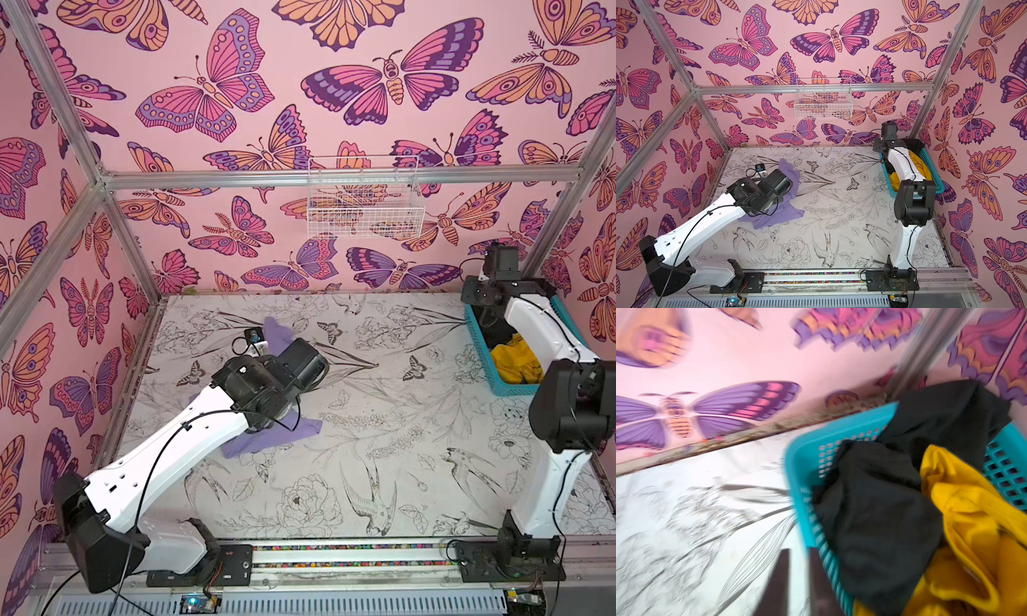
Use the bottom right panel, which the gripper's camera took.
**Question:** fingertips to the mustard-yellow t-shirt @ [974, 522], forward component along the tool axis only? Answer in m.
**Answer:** 0.079 m

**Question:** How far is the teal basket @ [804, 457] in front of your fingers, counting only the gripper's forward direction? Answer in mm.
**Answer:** 129 mm

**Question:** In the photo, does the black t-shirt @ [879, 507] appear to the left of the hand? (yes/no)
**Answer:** no

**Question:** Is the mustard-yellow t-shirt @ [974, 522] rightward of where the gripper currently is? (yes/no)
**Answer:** yes

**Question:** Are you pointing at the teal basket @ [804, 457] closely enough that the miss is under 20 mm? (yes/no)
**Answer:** yes

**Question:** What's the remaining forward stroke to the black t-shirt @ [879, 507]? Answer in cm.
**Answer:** 8.4 cm

